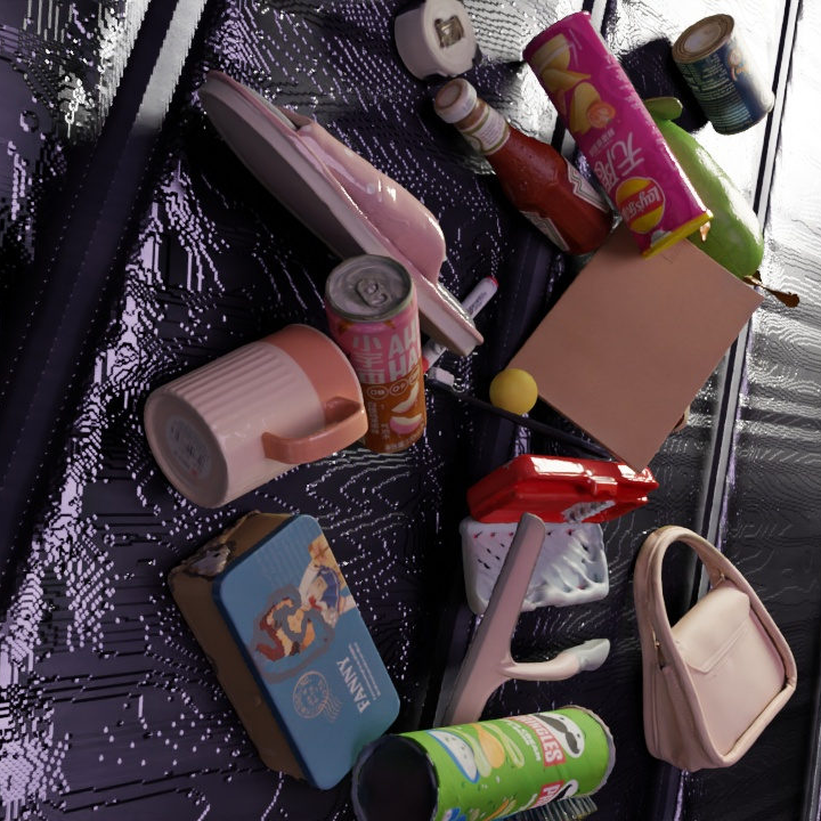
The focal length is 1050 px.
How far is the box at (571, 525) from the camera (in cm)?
88.8
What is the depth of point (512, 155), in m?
0.852
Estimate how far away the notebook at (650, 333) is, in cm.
93.1
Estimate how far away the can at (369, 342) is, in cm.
70.0
